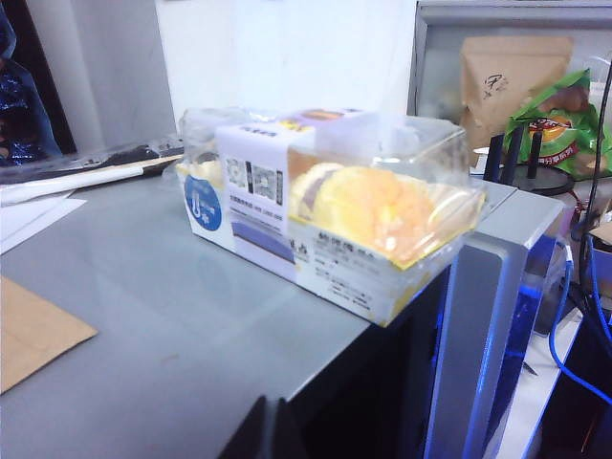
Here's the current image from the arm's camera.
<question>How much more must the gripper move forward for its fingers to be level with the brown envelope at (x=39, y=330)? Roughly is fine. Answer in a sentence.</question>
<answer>The brown envelope at (x=39, y=330) is 59 millimetres ahead.</answer>
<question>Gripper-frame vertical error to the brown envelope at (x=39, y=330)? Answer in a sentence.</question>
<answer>For the arm to point straight at the brown envelope at (x=39, y=330), its up/down shift in gripper coordinates is 33 millimetres down.</answer>
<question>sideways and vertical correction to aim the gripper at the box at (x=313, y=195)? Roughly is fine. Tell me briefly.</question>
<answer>Approximately 8 millimetres to the right and 10 millimetres up.</answer>
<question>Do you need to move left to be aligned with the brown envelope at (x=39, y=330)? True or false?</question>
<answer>true</answer>
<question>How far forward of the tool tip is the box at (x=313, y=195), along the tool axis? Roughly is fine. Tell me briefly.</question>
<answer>Roughly 88 millimetres.</answer>
